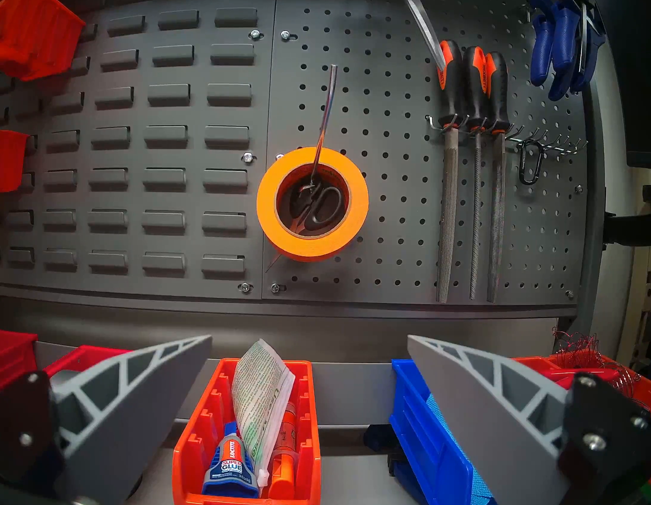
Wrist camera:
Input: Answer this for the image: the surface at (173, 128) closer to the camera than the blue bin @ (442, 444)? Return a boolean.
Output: false
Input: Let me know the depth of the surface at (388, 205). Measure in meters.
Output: I'd estimate 0.352 m.
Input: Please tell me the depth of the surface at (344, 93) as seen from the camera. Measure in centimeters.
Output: About 33.6 cm from the camera.
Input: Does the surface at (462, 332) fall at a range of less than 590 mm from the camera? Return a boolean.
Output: true
